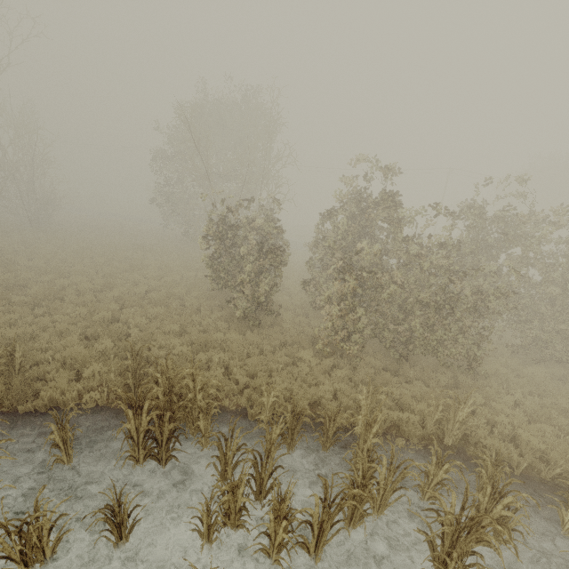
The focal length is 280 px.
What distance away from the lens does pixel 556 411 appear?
7.99 m

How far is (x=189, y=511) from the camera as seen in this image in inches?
202

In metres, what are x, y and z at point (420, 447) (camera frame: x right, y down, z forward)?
(3.33, 4.01, 6.98)

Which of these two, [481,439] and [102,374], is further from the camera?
[102,374]

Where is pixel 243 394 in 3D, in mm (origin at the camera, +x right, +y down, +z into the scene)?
(-1170, 3109, 8055)

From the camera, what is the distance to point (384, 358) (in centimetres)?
1031

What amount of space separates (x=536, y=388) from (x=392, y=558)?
8.57 m

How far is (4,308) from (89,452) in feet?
26.9

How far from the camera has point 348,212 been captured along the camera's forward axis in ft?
41.7

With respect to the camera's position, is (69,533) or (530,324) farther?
(530,324)

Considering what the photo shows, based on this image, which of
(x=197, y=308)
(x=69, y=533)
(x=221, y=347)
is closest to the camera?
(x=69, y=533)

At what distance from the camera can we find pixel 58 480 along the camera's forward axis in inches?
210

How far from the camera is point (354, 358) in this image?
402 inches

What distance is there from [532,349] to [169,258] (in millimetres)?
21075

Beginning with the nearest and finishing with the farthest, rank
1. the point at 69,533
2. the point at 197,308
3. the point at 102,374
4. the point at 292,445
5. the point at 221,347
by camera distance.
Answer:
the point at 69,533
the point at 292,445
the point at 102,374
the point at 221,347
the point at 197,308

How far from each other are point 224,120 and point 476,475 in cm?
2593

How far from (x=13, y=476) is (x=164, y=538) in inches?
124

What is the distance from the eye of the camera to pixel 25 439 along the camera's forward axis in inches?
235

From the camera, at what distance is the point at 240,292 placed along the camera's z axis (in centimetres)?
1192

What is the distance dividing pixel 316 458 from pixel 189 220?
22420 millimetres

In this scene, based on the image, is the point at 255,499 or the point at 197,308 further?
the point at 197,308

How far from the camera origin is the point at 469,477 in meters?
6.39

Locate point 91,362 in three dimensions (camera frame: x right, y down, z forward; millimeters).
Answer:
(-5392, 2169, 7934)
